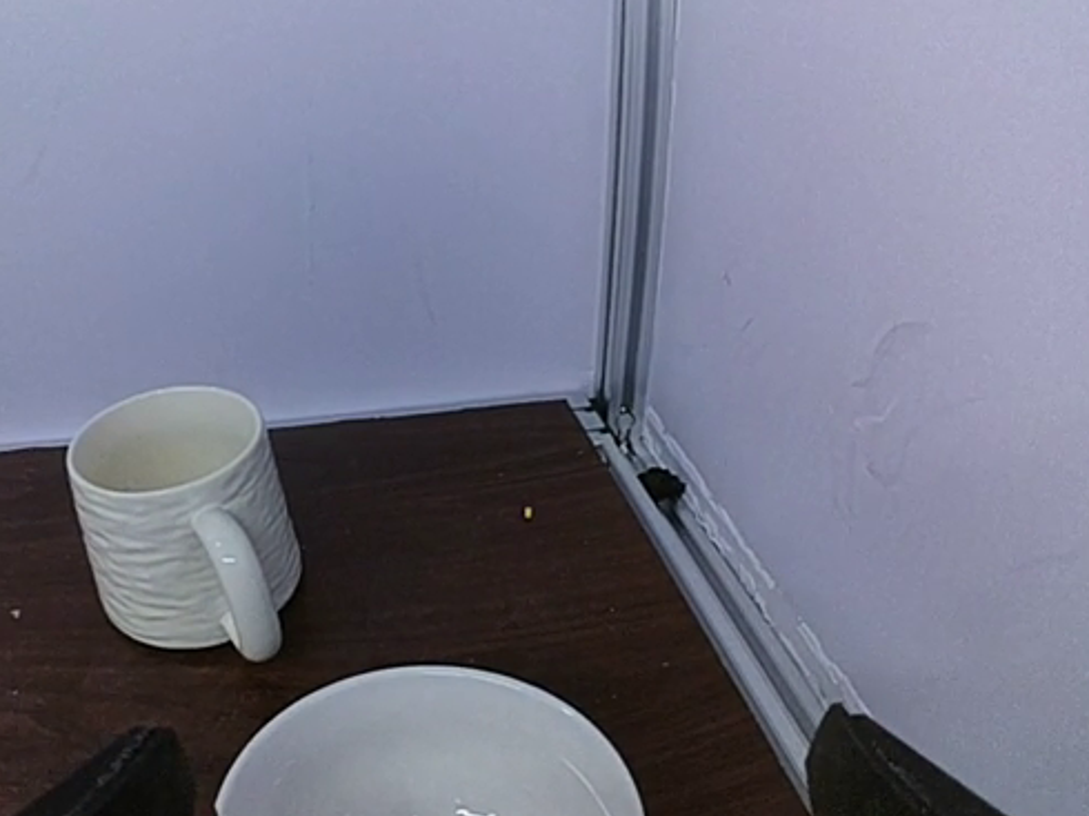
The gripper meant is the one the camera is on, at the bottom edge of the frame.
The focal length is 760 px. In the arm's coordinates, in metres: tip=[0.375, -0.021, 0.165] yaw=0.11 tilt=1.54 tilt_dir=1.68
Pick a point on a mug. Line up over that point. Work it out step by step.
Mug: pixel (190, 534)
Going straight down, the gripper lands: below the image
Error right in the image ≈ -0.122 m
Error up in the image ≈ 0.164 m
Image right, in the arm's axes = (cos(yaw), sin(yaw)) = (cos(0.11), sin(0.11)) = (0.994, 0.110)
Image up, in the arm's axes = (-sin(yaw), cos(yaw)) = (-0.110, 0.994)
Move = error right × image right + error up × image up = -0.122 × (0.994, 0.110) + 0.164 × (-0.110, 0.994) = (-0.139, 0.150) m
New position = tip + move = (0.375, -0.021) + (-0.139, 0.150) = (0.236, 0.129) m
Length of the move = √((-0.139)² + 0.150²) = 0.205 m
Lined up before the move (within 0.02 m)? 0.205 ≥ 0.02, so no
